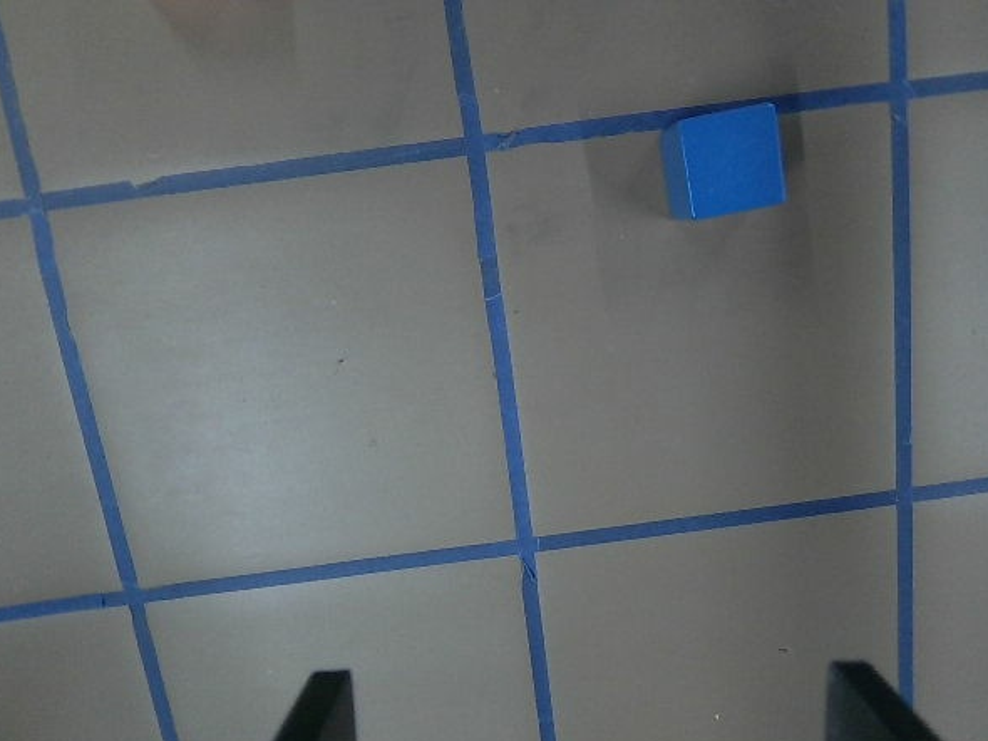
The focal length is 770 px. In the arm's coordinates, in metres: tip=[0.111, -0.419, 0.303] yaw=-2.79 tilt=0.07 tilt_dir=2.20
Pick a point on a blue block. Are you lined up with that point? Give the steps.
Blue block: pixel (722, 155)
Where the gripper would land: (538, 415)
Error right in the image ~ 0.093 m
Error up in the image ~ 0.142 m
Image right, in the arm's axes = (cos(yaw), sin(yaw)) = (cos(-2.79), sin(-2.79)) = (-0.939, -0.344)
Image up, in the arm's axes = (-sin(yaw), cos(yaw)) = (0.344, -0.939)
Move = error right * image right + error up * image up = 0.093 * (-0.939, -0.344) + 0.142 * (0.344, -0.939) = (-0.038, -0.165) m
Goal = tip + move = (0.111, -0.419) + (-0.038, -0.165) = (0.073, -0.584) m
Distance to move = sqrt((-0.038)**2 + (-0.165)**2) = 0.169 m
Lined up (within 0.02 m)? 0.169 >= 0.02, so no
